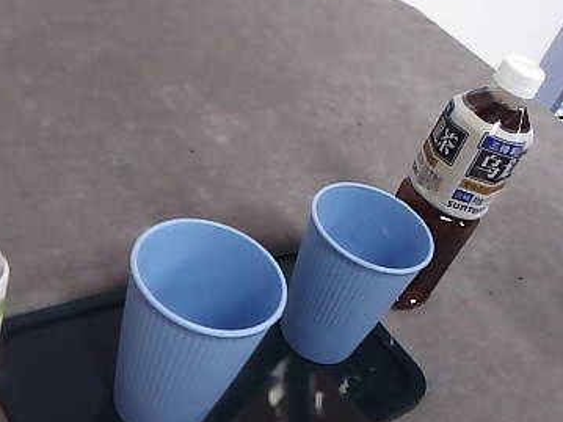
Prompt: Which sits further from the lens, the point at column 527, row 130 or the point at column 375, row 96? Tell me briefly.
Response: The point at column 375, row 96 is further.

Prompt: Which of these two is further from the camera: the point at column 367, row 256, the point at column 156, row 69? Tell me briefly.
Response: The point at column 156, row 69 is further.

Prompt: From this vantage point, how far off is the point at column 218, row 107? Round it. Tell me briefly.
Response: I'd say 73 cm.

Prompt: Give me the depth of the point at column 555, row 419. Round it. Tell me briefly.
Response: Somewhere near 54 cm.

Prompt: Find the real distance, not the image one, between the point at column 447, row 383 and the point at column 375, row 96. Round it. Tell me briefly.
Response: Roughly 45 cm in a straight line.

